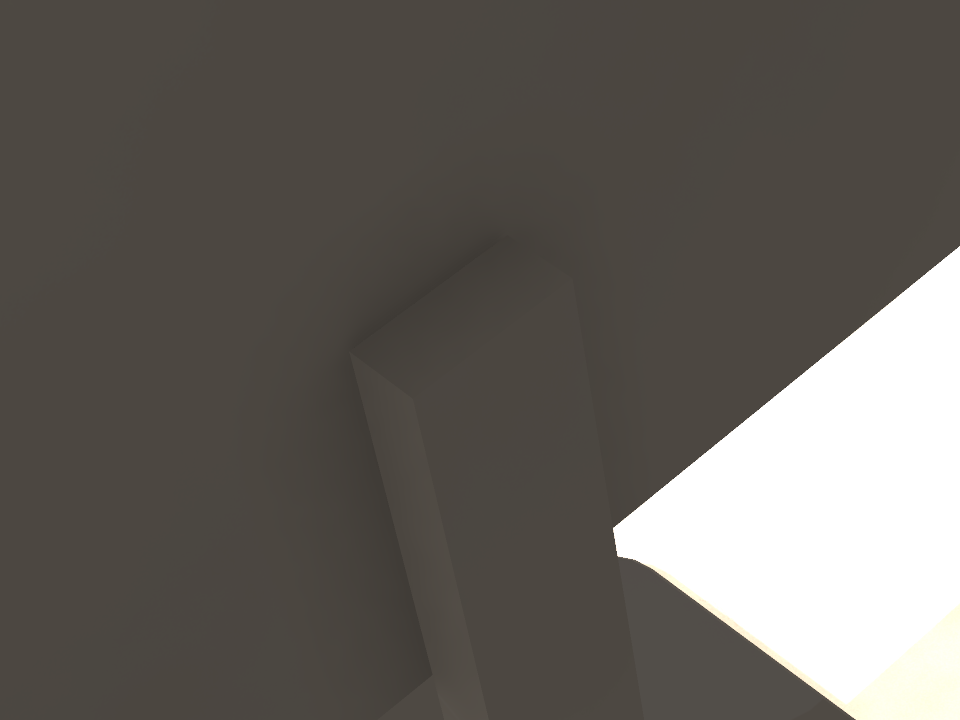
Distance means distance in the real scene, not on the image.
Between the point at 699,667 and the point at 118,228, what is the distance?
387mm

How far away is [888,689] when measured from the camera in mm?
899

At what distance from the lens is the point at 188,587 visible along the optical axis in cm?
66.0

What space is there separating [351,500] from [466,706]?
91 millimetres

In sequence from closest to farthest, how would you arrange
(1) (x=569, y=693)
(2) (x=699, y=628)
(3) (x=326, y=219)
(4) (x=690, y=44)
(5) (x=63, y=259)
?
(5) (x=63, y=259) < (3) (x=326, y=219) < (4) (x=690, y=44) < (1) (x=569, y=693) < (2) (x=699, y=628)

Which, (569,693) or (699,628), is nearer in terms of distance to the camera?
(569,693)

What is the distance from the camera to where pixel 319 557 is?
0.69 meters

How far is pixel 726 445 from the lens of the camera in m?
0.99

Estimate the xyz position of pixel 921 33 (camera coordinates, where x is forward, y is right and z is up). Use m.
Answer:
(0.768, 0.132, 0.097)

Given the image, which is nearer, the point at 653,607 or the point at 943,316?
the point at 653,607

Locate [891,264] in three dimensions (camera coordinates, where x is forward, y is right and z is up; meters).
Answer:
(0.822, 0.131, 0.031)

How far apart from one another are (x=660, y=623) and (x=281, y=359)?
317mm

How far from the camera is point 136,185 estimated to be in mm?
577

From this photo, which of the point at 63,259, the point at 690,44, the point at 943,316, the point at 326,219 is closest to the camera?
the point at 63,259

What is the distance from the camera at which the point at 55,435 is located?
599 mm

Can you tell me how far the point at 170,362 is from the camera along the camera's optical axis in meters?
0.61

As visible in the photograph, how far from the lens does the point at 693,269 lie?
0.75m

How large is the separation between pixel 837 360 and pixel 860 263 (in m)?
0.20

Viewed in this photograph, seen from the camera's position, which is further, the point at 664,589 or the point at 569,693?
the point at 664,589

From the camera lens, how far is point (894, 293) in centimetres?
83.3

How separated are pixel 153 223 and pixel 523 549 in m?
0.17

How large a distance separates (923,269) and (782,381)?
0.07 meters

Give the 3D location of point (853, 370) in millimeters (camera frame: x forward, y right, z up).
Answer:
(1005, 146, -4)
